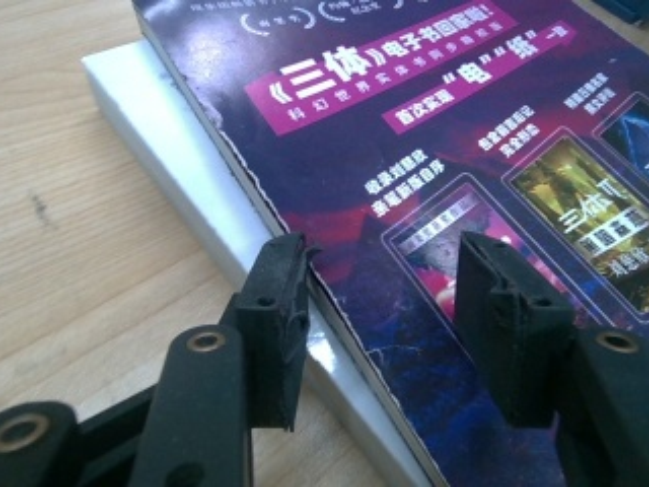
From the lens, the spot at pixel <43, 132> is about 6 inches away.
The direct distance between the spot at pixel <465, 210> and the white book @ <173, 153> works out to 3 inches.
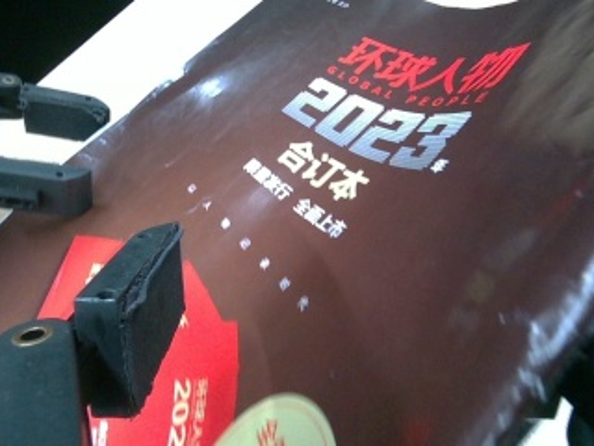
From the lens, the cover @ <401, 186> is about 5 inches away.
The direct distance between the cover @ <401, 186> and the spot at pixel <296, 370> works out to 3 inches.
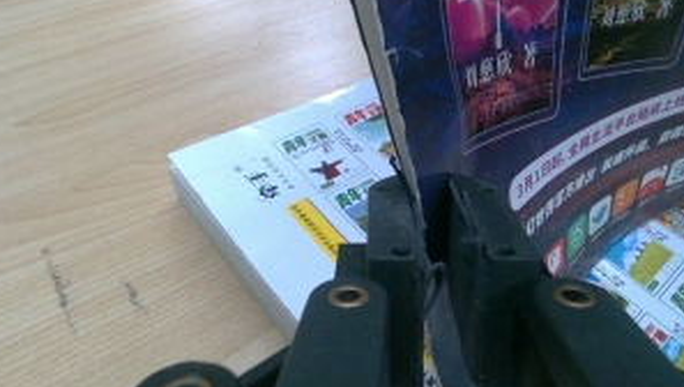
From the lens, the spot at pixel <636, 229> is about 8 inches away.
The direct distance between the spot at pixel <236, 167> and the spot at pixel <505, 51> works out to 5 inches.
